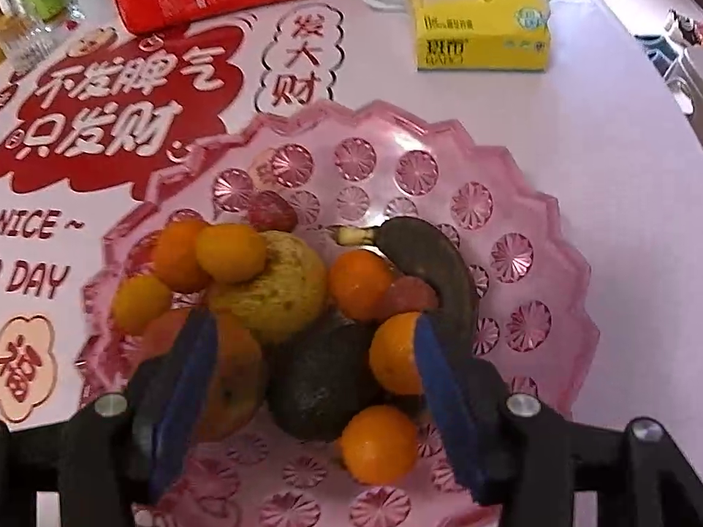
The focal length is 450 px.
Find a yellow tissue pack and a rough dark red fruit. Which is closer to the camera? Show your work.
Yellow tissue pack: at (481, 9), depth: about 36.8 cm
Rough dark red fruit: at (270, 210), depth: about 27.2 cm
Compare the depths: 27.2 < 36.8
Closer to the camera: rough dark red fruit
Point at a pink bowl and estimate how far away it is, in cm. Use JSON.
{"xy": [259, 498], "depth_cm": 17.6}
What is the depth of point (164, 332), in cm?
20.1
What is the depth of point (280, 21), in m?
0.501
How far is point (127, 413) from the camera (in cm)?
7.5
